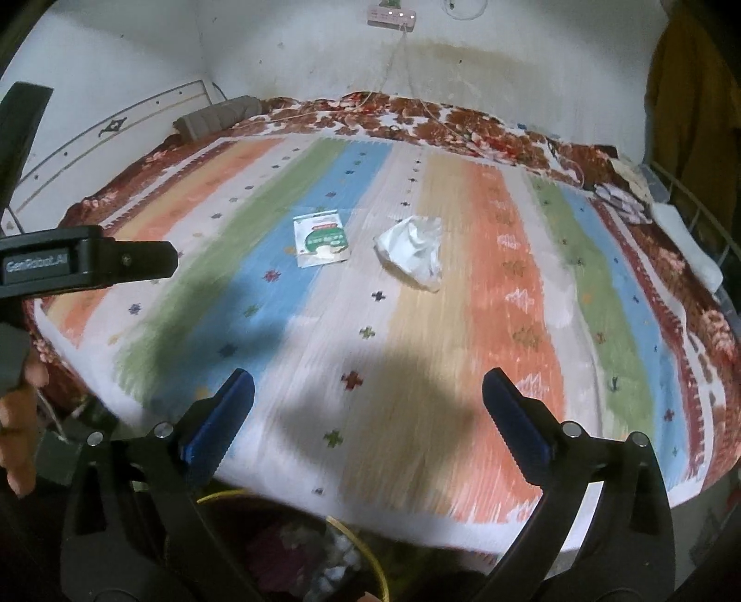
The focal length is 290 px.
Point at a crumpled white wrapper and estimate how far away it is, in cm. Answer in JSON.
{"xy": [411, 252], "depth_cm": 32.9}
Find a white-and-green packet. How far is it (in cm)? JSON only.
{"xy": [321, 241], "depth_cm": 38.1}
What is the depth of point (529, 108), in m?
0.82
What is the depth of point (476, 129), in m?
0.85
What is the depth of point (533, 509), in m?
0.17
